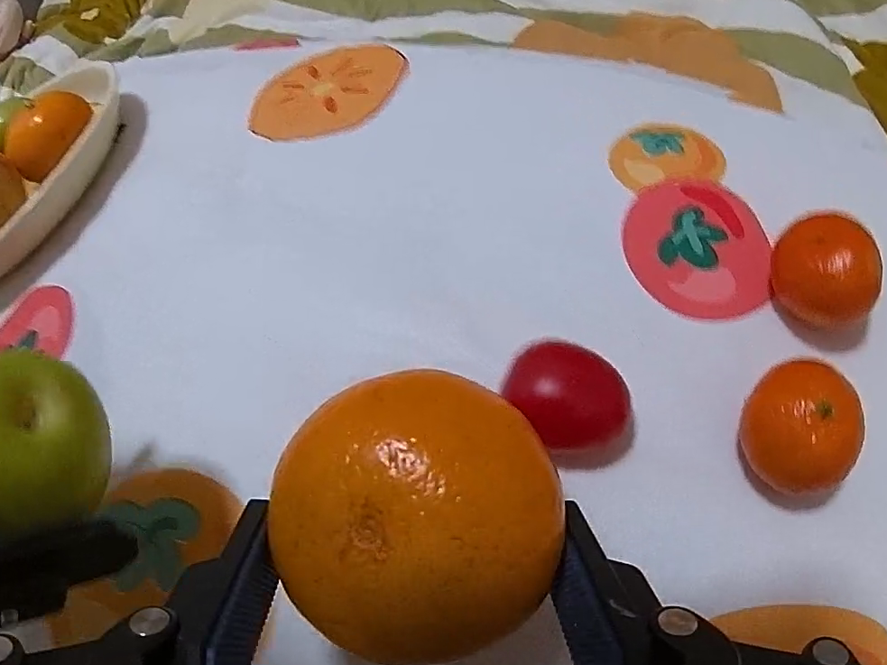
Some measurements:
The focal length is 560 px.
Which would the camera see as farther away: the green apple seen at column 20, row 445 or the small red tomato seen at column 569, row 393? small red tomato
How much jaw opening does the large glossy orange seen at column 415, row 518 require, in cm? 5.4
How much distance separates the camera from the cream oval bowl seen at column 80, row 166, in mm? 247
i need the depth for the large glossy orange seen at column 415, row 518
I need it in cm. 8.6
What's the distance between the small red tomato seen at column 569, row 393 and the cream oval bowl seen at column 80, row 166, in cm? 27.0
